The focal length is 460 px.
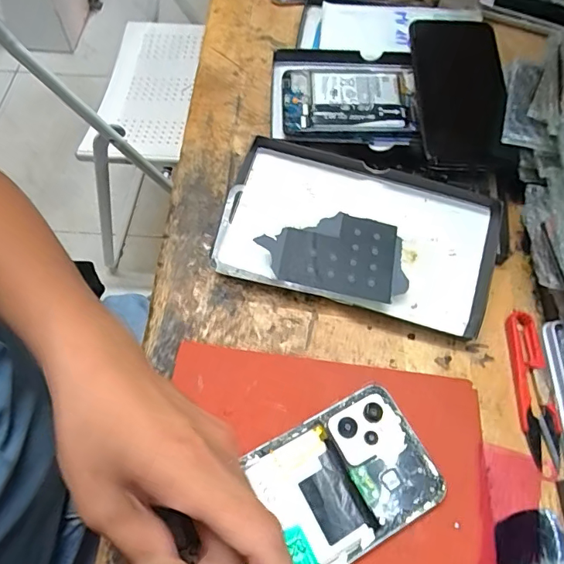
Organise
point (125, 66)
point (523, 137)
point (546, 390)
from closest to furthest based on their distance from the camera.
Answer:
point (546, 390), point (523, 137), point (125, 66)

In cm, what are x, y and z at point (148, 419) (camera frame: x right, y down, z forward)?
(-6.3, 6.4, 21.9)

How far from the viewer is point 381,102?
38.8 cm

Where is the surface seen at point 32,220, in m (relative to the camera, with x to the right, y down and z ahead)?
(-0.179, -0.045, 0.328)

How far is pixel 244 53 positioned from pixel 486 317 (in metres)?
0.339

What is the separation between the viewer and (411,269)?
13.76 inches

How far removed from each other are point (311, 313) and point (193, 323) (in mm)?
86

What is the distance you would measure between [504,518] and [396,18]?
1.468ft

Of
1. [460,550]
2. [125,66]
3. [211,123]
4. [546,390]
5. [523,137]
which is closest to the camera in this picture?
[460,550]

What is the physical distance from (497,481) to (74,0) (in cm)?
164.3

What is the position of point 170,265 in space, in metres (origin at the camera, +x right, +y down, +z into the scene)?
(-0.086, -0.013, 0.354)

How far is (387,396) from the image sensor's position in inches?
11.95

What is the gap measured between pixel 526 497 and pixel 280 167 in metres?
0.280

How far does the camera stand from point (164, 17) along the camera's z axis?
2.982ft

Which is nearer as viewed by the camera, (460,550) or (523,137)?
(460,550)

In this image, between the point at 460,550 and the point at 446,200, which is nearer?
the point at 460,550

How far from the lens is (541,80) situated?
357 millimetres

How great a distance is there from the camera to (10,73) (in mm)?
1336

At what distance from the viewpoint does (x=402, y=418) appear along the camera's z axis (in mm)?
297

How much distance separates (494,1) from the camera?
476mm

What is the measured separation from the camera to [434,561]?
0.887 ft

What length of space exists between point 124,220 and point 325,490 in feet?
3.411

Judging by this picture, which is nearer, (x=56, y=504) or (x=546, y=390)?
(x=546, y=390)
